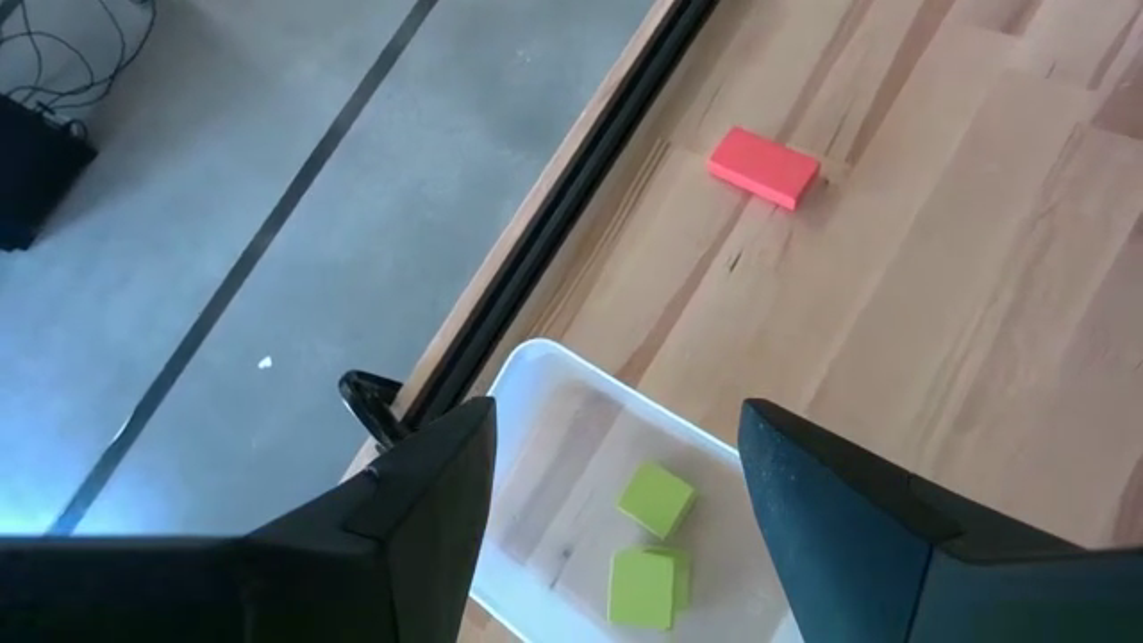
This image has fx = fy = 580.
- If the red block at (x=756, y=163) gets towed away from the middle of the image, which side goes first, left or right?
- right
- If the left and right halves of the photo were swapped, would the red block at (x=756, y=163) end up in the left half?
- yes
